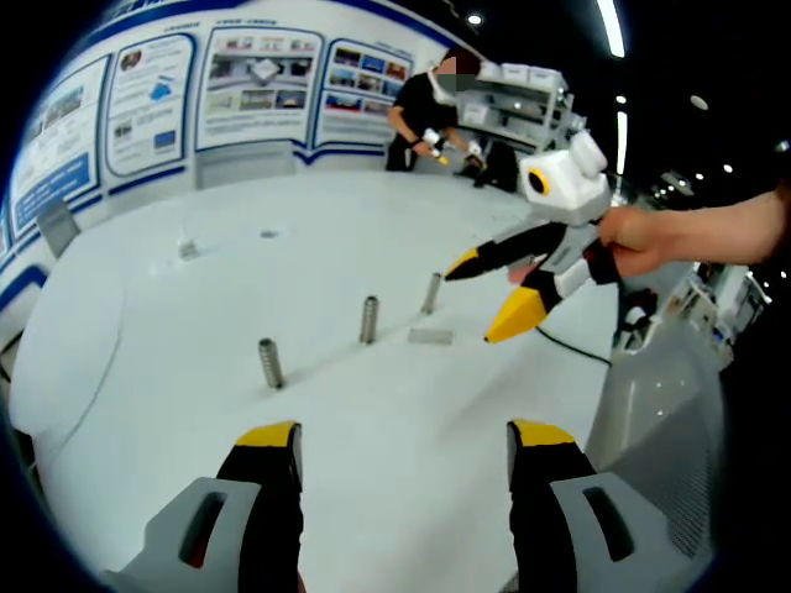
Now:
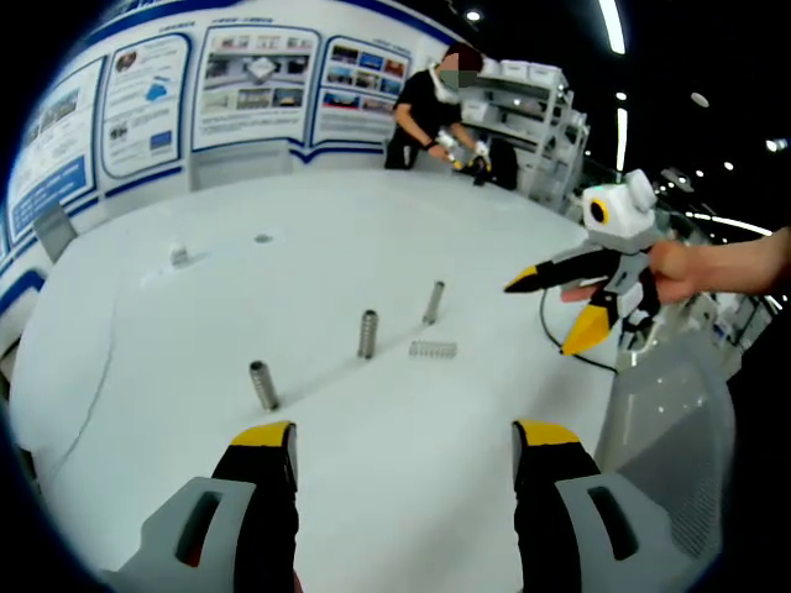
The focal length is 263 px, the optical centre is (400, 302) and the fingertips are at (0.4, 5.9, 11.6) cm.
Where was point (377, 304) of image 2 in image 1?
[378, 291]
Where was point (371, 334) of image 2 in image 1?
[372, 320]
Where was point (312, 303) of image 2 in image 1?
[315, 291]
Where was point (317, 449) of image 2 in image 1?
[322, 434]
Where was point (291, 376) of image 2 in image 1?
[296, 356]
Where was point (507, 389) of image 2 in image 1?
[502, 378]
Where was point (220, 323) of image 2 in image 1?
[227, 309]
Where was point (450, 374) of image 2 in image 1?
[447, 361]
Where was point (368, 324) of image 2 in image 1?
[370, 309]
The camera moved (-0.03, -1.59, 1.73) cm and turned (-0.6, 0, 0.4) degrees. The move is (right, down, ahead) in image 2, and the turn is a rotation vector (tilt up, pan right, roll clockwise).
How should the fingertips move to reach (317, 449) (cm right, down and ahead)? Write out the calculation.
Match in image 1: (322, 434)
Lens distortion: too large to triangulate
Depth ≈ 18.2 cm
Right of the camera ≈ -6.8 cm
Down from the camera ≈ 11.9 cm
From the fingertips = (right, down, depth) − fingertips = (-6.8, 11.9, 18.2) − (0.4, 5.9, 11.6) = (-7.2, 6.0, 6.6) cm
Would the fingertips close on that exact spot? no
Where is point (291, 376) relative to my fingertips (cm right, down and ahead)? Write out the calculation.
Match in image 1: (296, 356)
Lens distortion: too large to triangulate
Depth ≈ 23.2 cm
Right of the camera ≈ -10.6 cm
Down from the camera ≈ 7.1 cm
From the fingertips = (right, down, depth) − fingertips = (-10.6, 7.1, 23.2) − (0.4, 5.9, 11.6) = (-11.0, 1.2, 11.6) cm
Would the fingertips close on that exact spot? no
